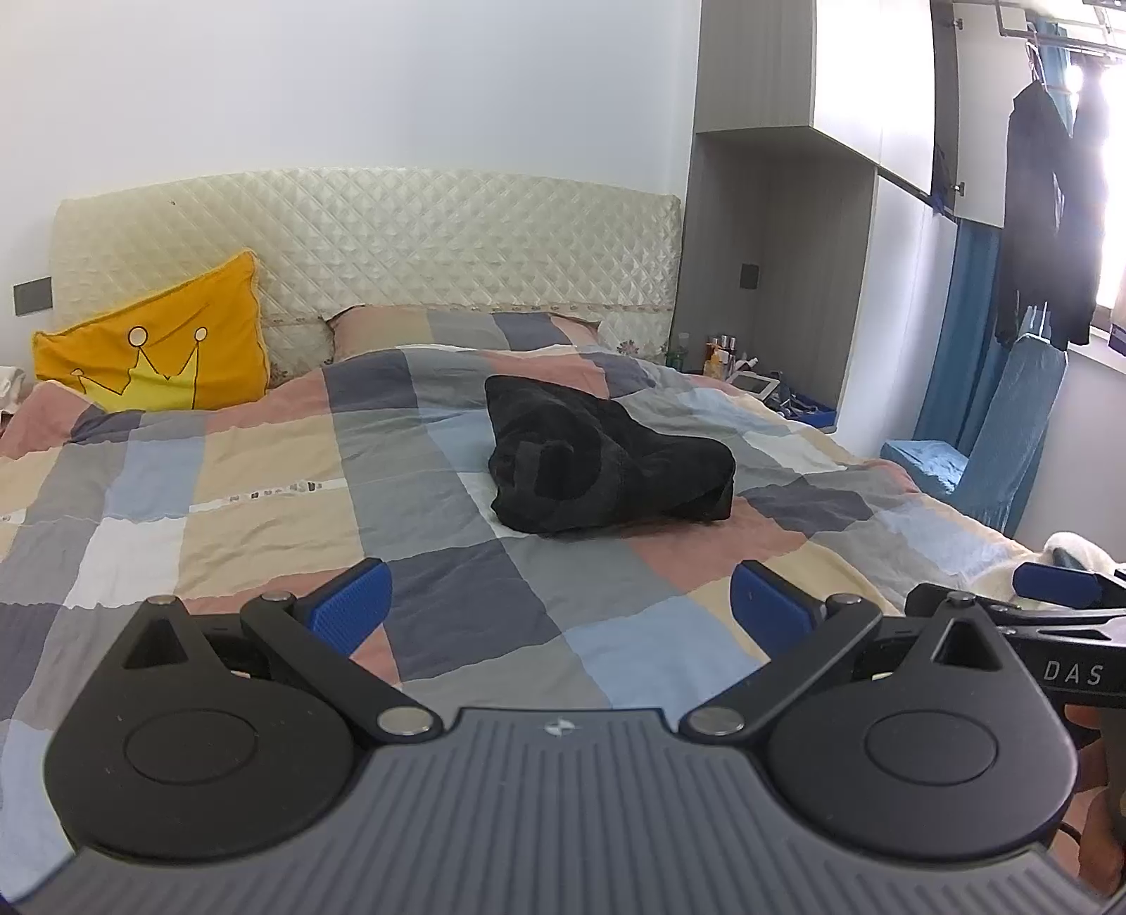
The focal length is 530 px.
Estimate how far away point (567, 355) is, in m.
1.218
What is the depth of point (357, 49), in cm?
103.9
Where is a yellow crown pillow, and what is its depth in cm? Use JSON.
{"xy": [162, 352], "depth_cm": 92.7}
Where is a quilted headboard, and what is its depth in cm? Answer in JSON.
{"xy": [367, 240], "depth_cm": 121.2}
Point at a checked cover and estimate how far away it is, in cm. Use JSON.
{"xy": [233, 493], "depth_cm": 66.4}
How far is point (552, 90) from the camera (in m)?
1.301
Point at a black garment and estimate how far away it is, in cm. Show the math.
Location: (606, 465)
Edges: (492, 453), (734, 472)
Apparent size = sqrt((734 - 492)^2 + (472 - 453)^2) = 243 px
Actual size: about 34.8 cm
Depth = focal length * actual size / apparent size = 530 * 34.8 / 243 = 75.9 cm
